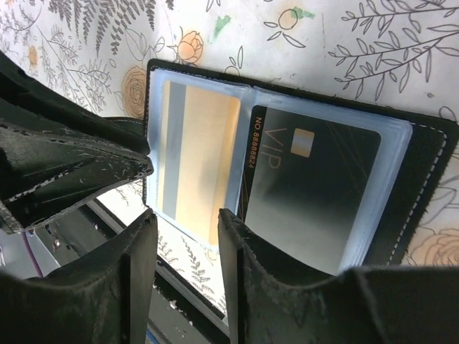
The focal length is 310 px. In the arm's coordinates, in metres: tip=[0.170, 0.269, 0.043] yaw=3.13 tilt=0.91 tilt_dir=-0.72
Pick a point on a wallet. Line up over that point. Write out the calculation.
Wallet: pixel (322, 165)
Spot straight below the gripper: (224, 197)
Gap right in the picture ≈ 0.050 m
Gap up in the picture ≈ 0.029 m
Picture right, in the arm's axes = (cos(yaw), sin(yaw)) = (cos(3.13), sin(3.13)) = (-1.000, 0.012)
Picture up, in the arm's axes = (-sin(yaw), cos(yaw)) = (-0.012, -1.000)
Move = gap right × picture right + gap up × picture up = 0.050 × (-1.000, 0.012) + 0.029 × (-0.012, -1.000) = (-0.050, -0.028) m
Target = tip + move = (0.170, 0.269) + (-0.050, -0.028) = (0.120, 0.241) m
Distance to move = √((-0.050)² + (-0.028)²) = 0.057 m
Lined up already (within 0.02 m)? 0.057 ≥ 0.02, so no
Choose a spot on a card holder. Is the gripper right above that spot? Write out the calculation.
Card holder: pixel (419, 137)
Spot straight below the gripper: (224, 197)
Gap right in the picture ≈ 0.080 m
Gap up in the picture ≈ 0.043 m
Picture right, in the arm's axes = (cos(yaw), sin(yaw)) = (cos(3.13), sin(3.13)) = (-1.000, 0.012)
Picture up, in the arm's axes = (-sin(yaw), cos(yaw)) = (-0.012, -1.000)
Move = gap right × picture right + gap up × picture up = 0.080 × (-1.000, 0.012) + 0.043 × (-0.012, -1.000) = (-0.081, -0.042) m
Target = tip + move = (0.170, 0.269) + (-0.081, -0.042) = (0.089, 0.227) m
Distance to move = √((-0.081)² + (-0.042)²) = 0.091 m
Lined up (within 0.02 m)? 0.091 ≥ 0.02, so no
